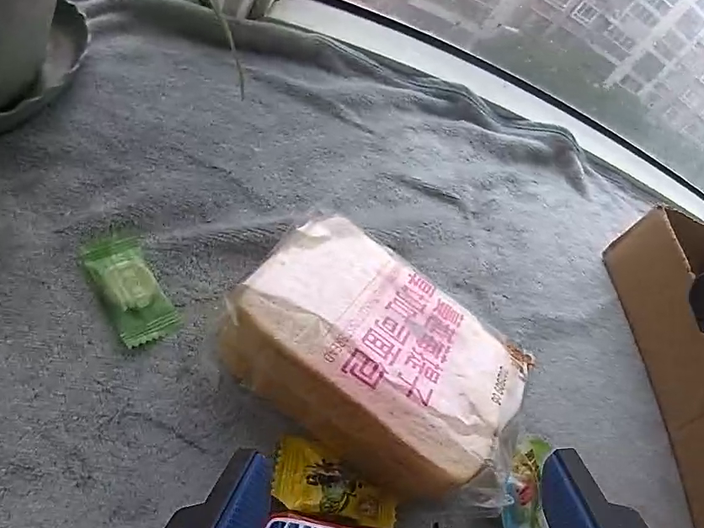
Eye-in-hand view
**Question:** I'm wondering whether the bagged bread loaf is less wide than 20 cm.
**Answer:** Yes.

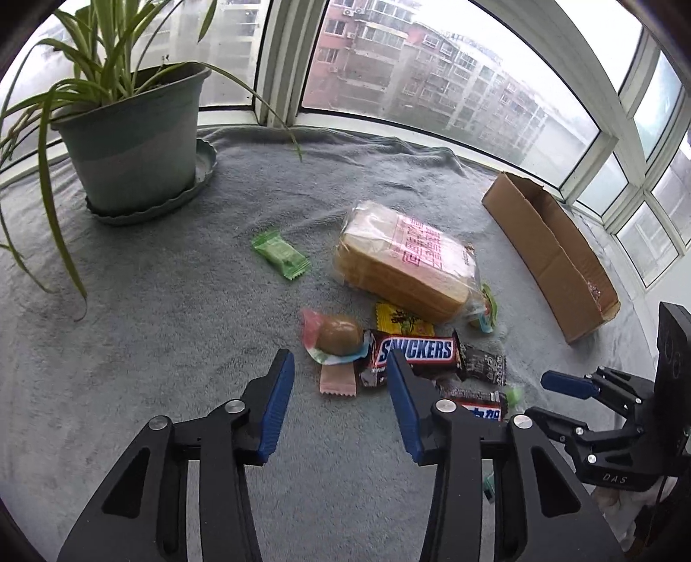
**Question:** I'm wondering whether the brown packaged egg is less wide than 6 cm.
**Answer:** Yes.

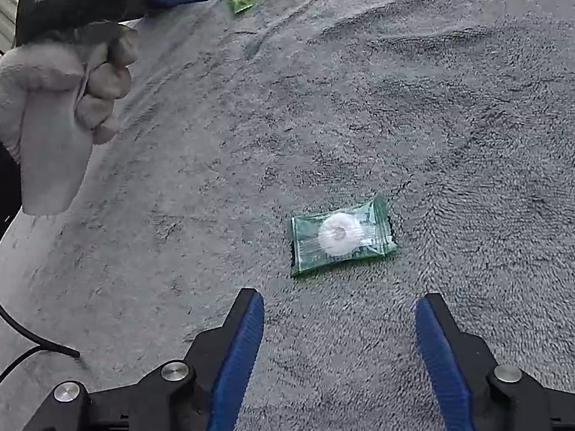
**Question:** I'm wondering whether the white disc is less wide than 3 cm.
**Answer:** Yes.

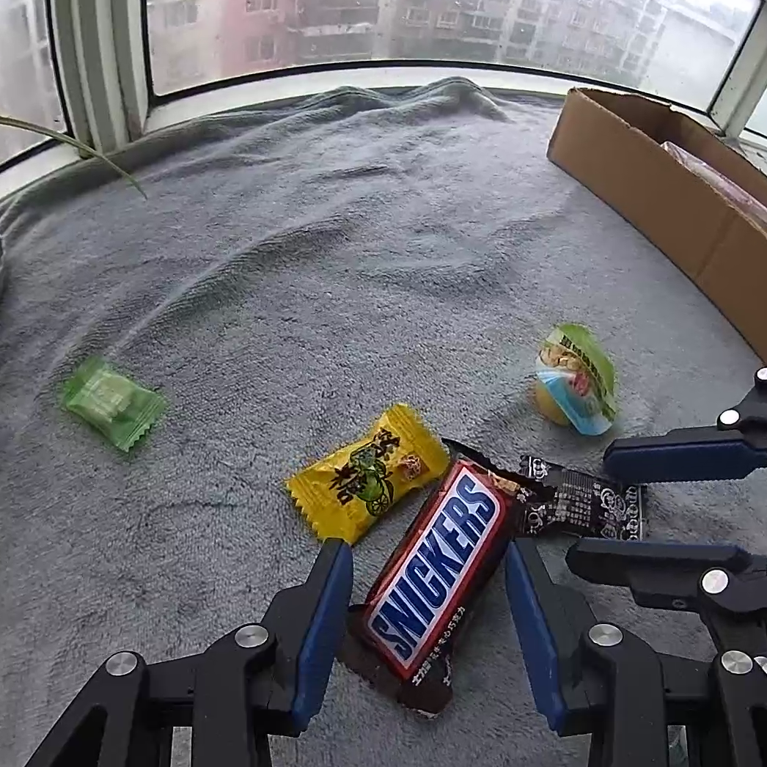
**Question:** I'm wondering whether the yellow candy packet is less wide than 1 cm.
**Answer:** No.

